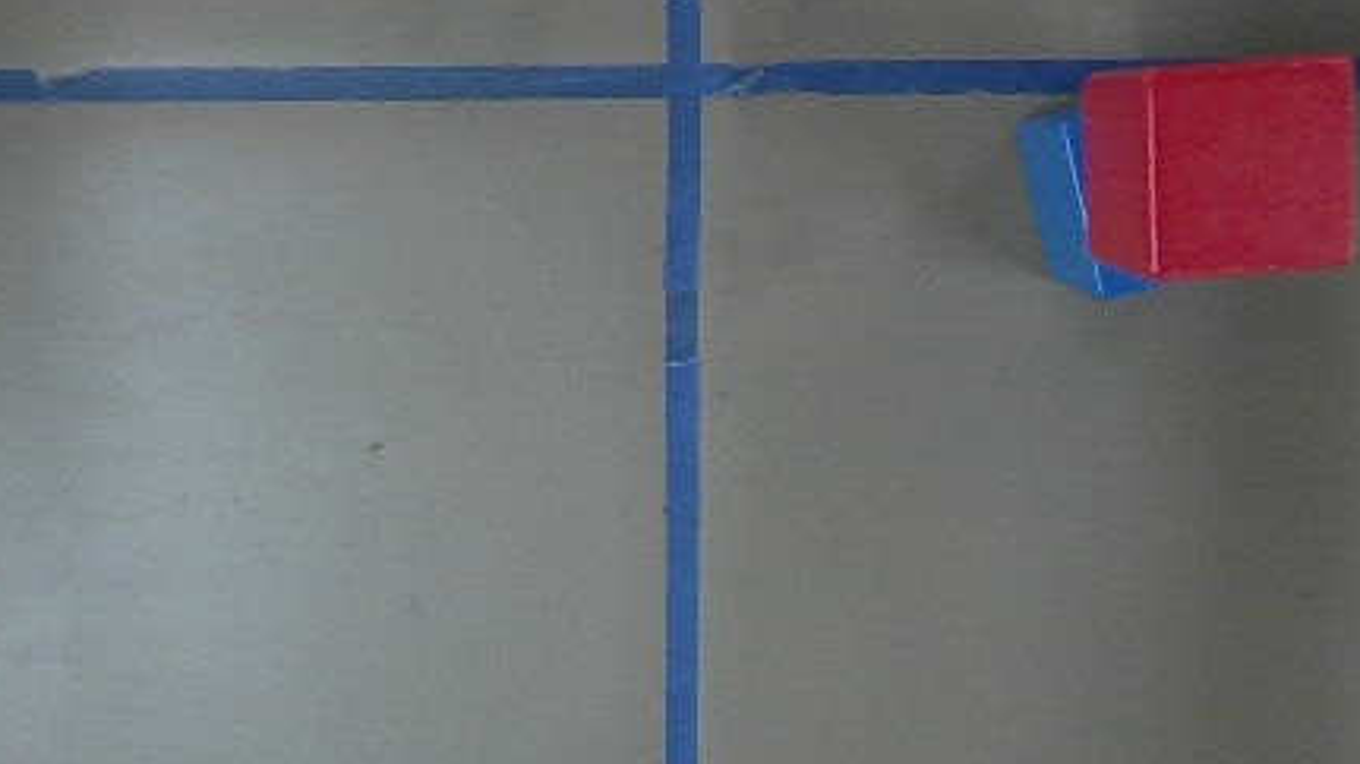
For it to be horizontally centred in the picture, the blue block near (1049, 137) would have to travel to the left.
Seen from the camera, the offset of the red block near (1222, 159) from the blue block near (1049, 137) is 2.5 cm right, 1.3 cm down and 5.7 cm back.
